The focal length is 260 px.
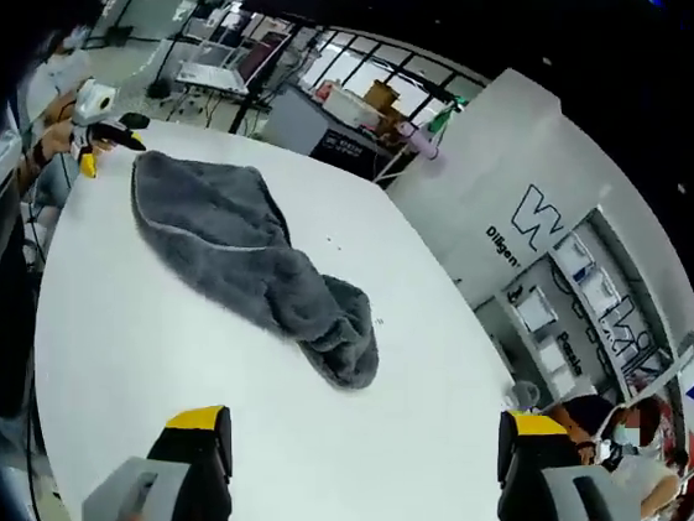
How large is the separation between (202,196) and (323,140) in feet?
6.499

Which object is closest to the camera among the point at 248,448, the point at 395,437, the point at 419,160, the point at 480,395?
the point at 248,448

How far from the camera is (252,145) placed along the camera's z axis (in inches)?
31.28

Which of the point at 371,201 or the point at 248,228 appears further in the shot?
the point at 371,201

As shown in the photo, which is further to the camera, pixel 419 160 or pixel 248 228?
pixel 419 160

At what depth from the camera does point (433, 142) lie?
2820 millimetres

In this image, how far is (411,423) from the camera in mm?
369

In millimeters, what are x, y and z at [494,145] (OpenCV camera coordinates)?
(1617, -1356, 2400)

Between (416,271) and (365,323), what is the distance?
19.05 inches

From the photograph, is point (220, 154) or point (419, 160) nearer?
point (220, 154)

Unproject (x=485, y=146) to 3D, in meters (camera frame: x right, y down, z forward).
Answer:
(1.531, -1.345, 2.460)

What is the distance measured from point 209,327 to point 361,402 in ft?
0.812

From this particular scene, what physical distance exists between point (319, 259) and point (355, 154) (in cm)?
224.4

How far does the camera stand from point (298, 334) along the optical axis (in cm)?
36.2

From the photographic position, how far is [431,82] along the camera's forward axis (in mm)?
3075

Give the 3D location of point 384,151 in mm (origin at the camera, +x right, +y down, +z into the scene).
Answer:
(380, -1187, 2627)

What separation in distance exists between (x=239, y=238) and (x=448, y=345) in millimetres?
557

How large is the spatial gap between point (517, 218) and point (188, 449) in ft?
9.613

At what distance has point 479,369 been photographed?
0.635 metres

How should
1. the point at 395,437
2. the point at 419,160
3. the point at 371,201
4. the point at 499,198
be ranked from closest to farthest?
the point at 395,437 → the point at 371,201 → the point at 499,198 → the point at 419,160

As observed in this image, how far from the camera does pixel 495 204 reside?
7.952 feet

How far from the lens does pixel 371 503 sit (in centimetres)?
22.7

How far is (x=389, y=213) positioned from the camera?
1.095 m
